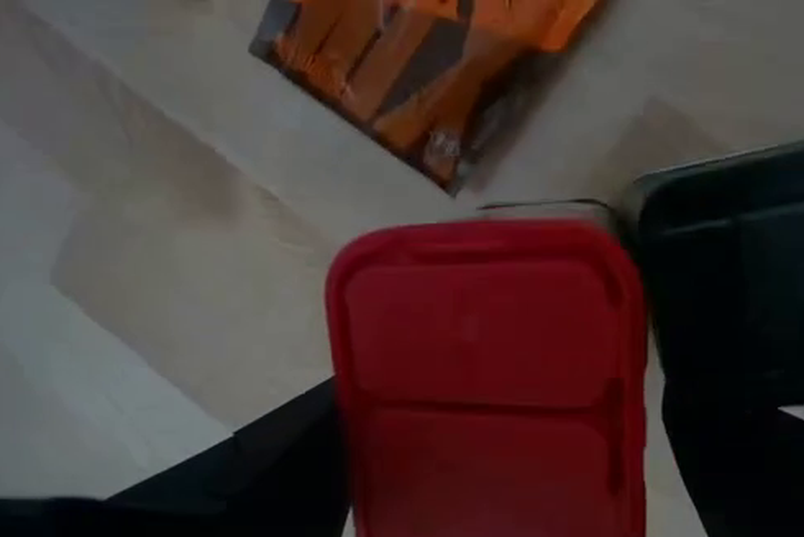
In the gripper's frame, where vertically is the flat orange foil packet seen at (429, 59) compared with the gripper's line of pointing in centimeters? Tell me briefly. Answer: Around 6.5 centimeters up, I think.
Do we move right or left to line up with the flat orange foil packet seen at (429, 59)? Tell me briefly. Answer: Left, I think.
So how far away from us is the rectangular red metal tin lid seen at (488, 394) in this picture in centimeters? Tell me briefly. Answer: Maybe 8.0 centimeters.
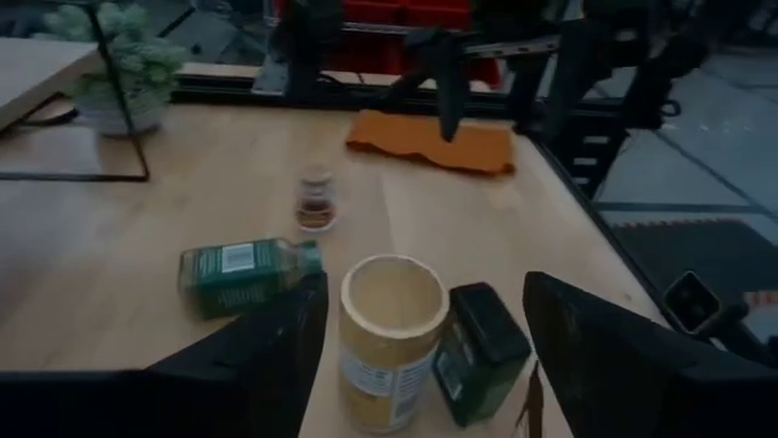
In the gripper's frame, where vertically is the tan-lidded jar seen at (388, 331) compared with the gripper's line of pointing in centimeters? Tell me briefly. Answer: Around 5.9 centimeters down, I think.
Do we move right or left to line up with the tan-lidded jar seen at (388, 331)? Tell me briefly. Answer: Left, I think.
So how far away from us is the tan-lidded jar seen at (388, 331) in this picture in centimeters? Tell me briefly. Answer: Maybe 19.0 centimeters.
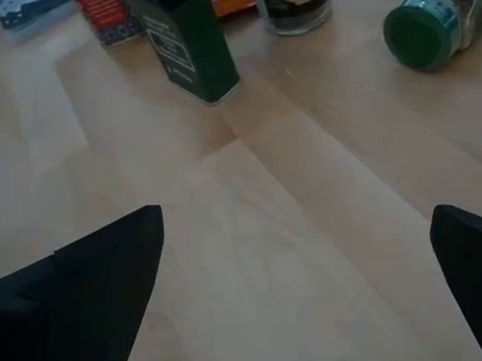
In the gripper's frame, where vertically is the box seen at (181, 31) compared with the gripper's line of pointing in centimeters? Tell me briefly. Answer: Around 4.1 centimeters up, I think.
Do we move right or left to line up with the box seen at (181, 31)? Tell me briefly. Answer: Left, I think.
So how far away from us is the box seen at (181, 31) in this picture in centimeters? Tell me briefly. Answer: Maybe 23.4 centimeters.
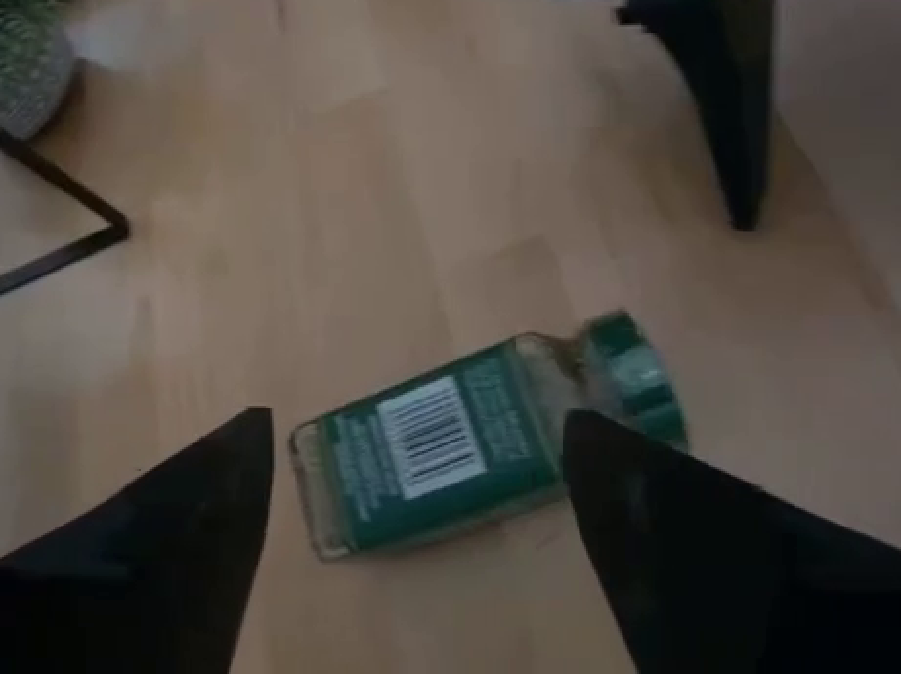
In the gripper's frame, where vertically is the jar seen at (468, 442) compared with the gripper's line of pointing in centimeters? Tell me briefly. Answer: Around 3.0 centimeters down, I think.
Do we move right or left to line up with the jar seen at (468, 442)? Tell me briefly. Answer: Right, I think.
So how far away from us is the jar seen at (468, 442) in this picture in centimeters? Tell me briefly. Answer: Maybe 16.8 centimeters.
